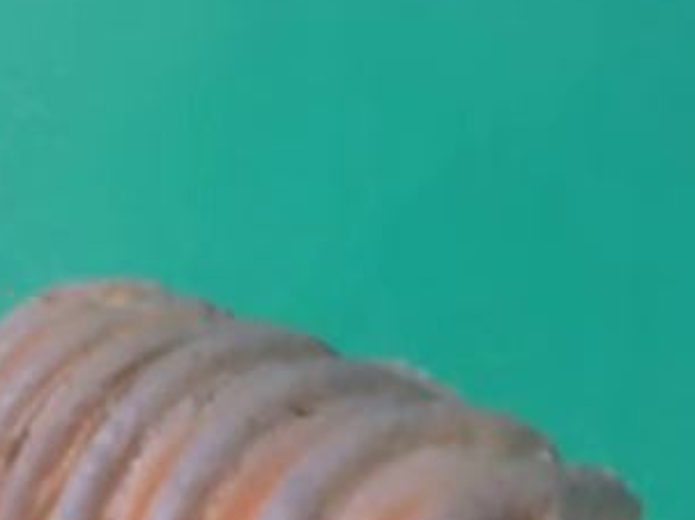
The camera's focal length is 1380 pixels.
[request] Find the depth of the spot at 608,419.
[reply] About 282 mm
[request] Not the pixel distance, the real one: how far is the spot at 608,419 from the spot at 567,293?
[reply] About 30 mm
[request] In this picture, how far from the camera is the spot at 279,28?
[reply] About 347 mm
